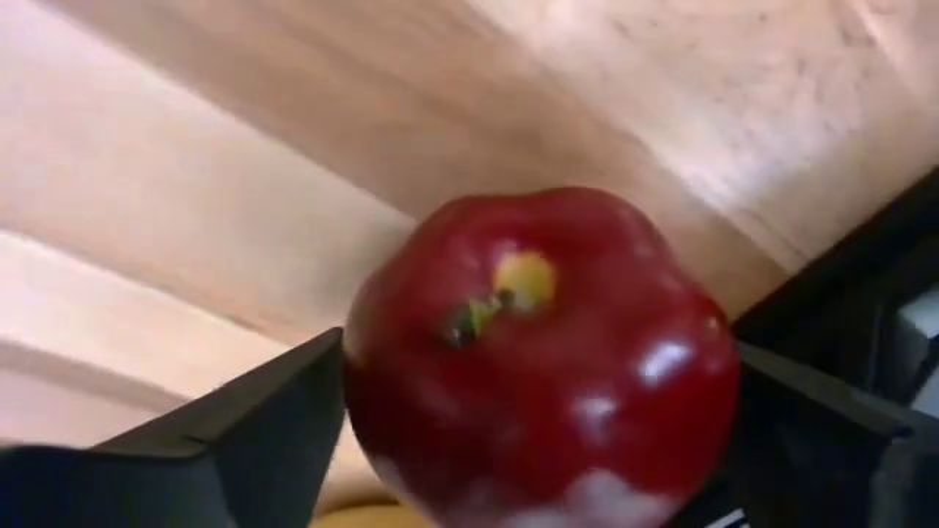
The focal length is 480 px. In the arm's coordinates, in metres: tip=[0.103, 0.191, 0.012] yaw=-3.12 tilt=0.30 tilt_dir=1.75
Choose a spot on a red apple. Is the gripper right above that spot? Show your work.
Red apple: at (546, 352)
Where the gripper would land: (514, 288)
Gap right in the picture ≈ -0.001 m
Gap up in the picture ≈ 0.027 m (measured in the arm's xy plane; from this camera angle, the point appears below the landing spot)
Picture right, in the arm's axes = (cos(yaw), sin(yaw)) = (cos(-3.12), sin(-3.12)) = (-1.000, -0.022)
Picture up, in the arm's axes = (-sin(yaw), cos(yaw)) = (0.022, -1.000)
Move = gap right * picture right + gap up * picture up = -0.001 * (-1.000, -0.022) + 0.027 * (0.022, -1.000) = (0.002, -0.027) m
Target = tip + move = (0.103, 0.191) + (0.002, -0.027) = (0.105, 0.164) m
Distance to move = sqrt(0.002^2 + (-0.027)^2) = 0.027 m
Lined up (within 0.02 m)? 0.027 >= 0.02, so no
